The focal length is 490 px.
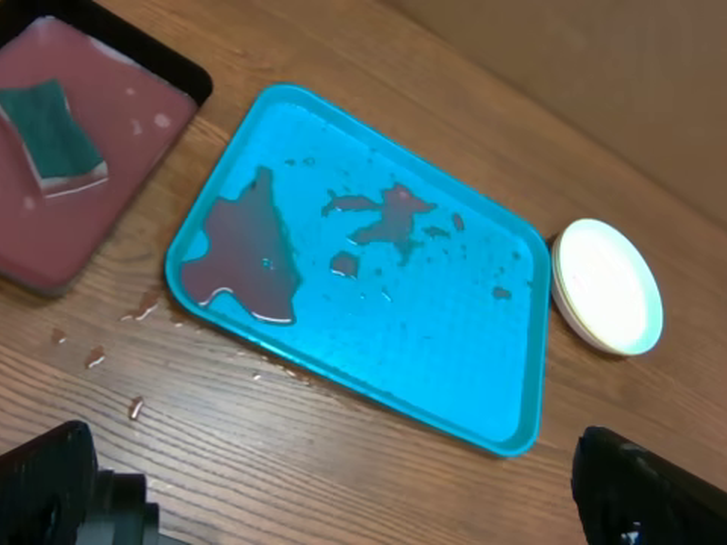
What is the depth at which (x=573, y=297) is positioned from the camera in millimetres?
632

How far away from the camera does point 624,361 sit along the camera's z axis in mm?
656

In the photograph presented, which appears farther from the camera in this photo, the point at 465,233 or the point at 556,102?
the point at 556,102

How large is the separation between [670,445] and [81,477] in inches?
28.36

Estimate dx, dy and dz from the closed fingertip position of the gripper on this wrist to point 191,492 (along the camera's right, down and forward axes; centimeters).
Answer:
(-12.4, 13.3, 26.8)

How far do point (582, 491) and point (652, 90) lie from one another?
81.6 cm

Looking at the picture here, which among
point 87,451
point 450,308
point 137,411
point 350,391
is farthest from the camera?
point 450,308

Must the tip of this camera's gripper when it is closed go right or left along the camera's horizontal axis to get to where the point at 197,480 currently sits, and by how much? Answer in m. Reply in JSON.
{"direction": "left", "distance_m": 0.121}

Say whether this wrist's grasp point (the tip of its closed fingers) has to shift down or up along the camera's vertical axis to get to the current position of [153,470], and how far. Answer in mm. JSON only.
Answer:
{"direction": "down", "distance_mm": 114}

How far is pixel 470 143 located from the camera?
688 millimetres

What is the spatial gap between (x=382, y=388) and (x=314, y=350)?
0.250ft

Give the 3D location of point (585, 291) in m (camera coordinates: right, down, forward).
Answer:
(0.287, 0.025, 0.656)

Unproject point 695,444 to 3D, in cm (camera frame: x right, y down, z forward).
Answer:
(42.9, 22.3, 65.6)

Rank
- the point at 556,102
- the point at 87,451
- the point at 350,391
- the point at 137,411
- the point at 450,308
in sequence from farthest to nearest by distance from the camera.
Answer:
the point at 556,102 → the point at 450,308 → the point at 350,391 → the point at 137,411 → the point at 87,451

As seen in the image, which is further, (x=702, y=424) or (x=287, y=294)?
(x=702, y=424)

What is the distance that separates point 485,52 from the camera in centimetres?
76.3

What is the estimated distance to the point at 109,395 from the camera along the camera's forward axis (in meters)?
0.362

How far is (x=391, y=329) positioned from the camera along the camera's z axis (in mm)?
502

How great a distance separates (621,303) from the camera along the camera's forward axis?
0.683m

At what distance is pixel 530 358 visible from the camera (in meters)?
0.570

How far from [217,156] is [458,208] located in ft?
0.971

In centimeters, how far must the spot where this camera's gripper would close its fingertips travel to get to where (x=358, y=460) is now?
36.5

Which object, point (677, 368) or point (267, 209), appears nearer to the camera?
point (267, 209)

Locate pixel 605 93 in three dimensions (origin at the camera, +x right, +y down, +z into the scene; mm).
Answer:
(367, -274, 769)

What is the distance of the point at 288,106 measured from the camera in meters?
0.554

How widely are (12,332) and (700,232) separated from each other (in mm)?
1010

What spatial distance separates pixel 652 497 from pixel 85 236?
42.4 centimetres
